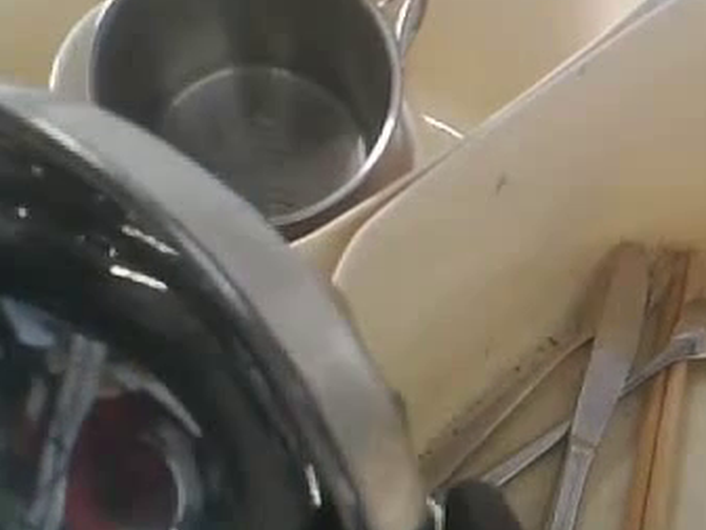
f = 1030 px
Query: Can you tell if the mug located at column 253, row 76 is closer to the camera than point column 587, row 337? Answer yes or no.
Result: yes
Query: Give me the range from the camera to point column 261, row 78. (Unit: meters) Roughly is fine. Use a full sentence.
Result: Measured from the camera, point column 261, row 78 is 0.33 m away.
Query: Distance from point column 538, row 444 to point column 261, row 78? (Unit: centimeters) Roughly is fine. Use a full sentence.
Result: The straight-line distance between point column 261, row 78 and point column 538, row 444 is 17 cm.
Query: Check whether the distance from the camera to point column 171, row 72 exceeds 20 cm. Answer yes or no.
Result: yes
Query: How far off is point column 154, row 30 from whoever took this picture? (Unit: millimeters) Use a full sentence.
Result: Relative to the camera, point column 154, row 30 sits at a depth of 317 mm.
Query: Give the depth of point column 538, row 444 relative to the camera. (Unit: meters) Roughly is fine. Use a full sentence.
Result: The camera is separated from point column 538, row 444 by 0.39 m.
